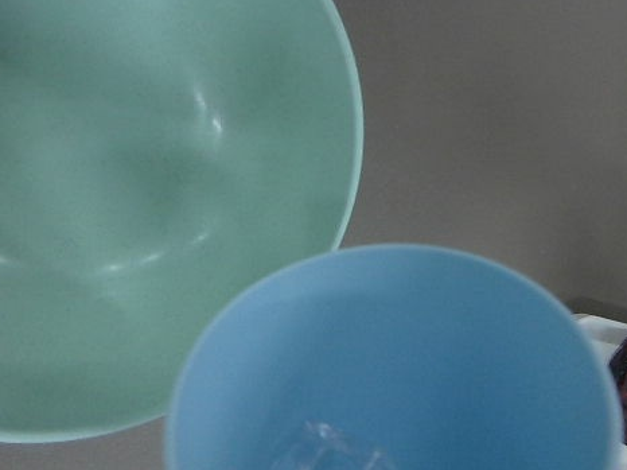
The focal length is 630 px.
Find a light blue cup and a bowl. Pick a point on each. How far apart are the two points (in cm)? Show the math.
Light blue cup: at (420, 361), depth ≈ 15.5 cm
Bowl: at (139, 107), depth ≈ 19.2 cm
Offset across the image ≈ 10.5 cm
Depth offset = 19.2 − 15.5 = 3.7 cm
Straight-line distance = √(offset across the image² + depth offset²) = √(10.5² + 3.7²) = 11.1 cm
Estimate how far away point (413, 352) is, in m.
0.154
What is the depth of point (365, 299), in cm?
14.8
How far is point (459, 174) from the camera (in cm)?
27.7
